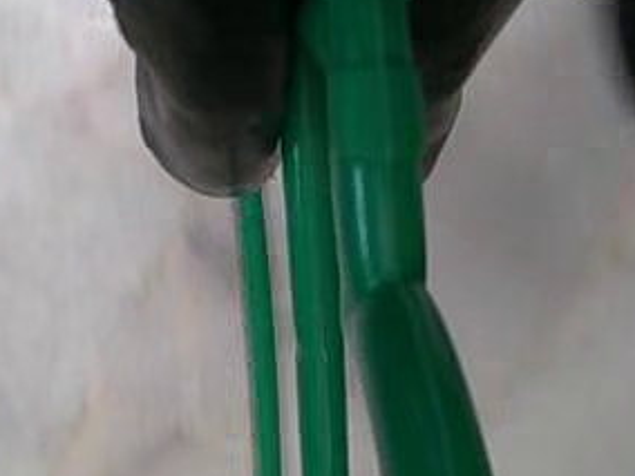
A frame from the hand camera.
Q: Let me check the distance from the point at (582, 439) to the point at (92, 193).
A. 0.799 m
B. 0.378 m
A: B
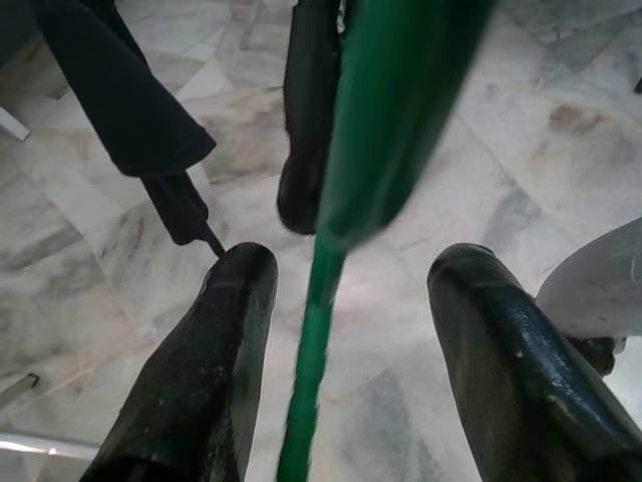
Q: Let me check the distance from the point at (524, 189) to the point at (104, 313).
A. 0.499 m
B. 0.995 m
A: B
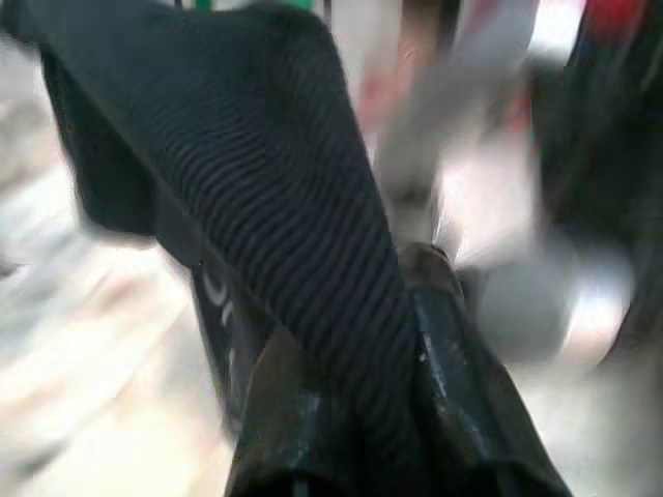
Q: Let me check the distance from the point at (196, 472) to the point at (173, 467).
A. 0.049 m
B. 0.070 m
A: A
